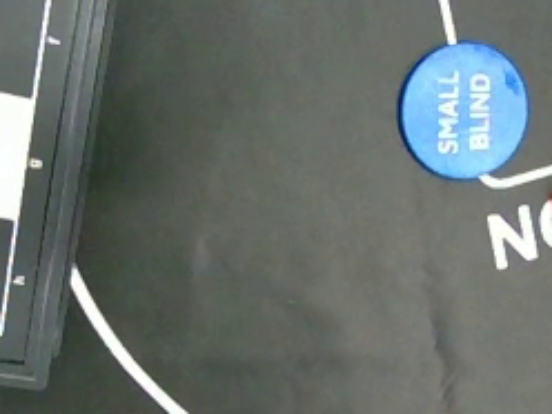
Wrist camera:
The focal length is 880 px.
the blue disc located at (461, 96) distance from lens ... 32cm
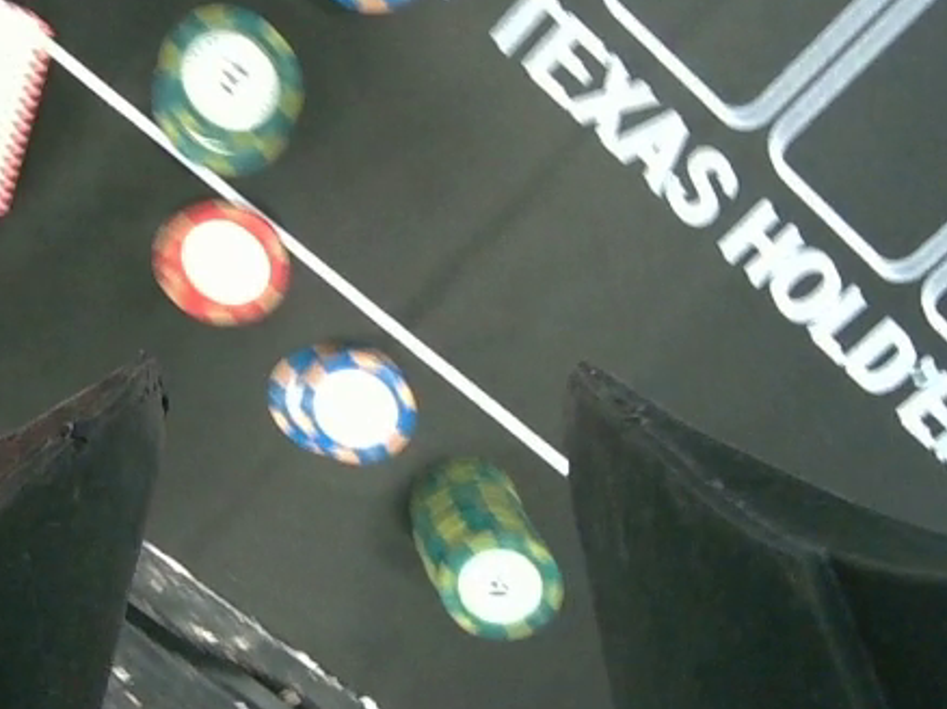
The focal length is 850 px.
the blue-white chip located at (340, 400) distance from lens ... 29cm
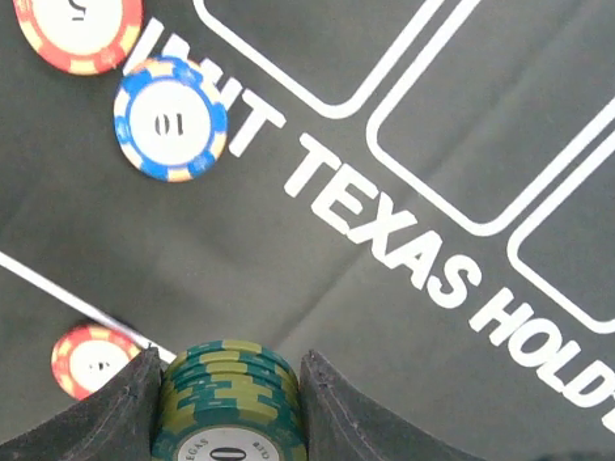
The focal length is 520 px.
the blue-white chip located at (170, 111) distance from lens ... 18cm
